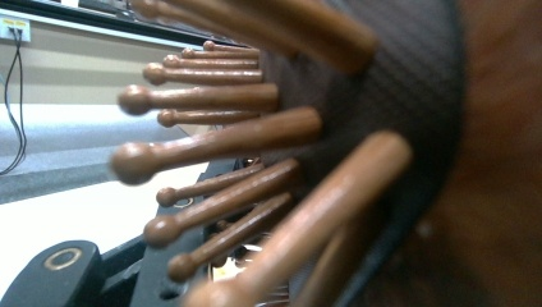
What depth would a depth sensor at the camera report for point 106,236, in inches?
13.2 inches
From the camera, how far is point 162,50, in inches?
57.4 inches
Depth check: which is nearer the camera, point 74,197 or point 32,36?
point 74,197
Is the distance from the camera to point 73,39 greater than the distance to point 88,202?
yes
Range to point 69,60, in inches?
47.1 inches
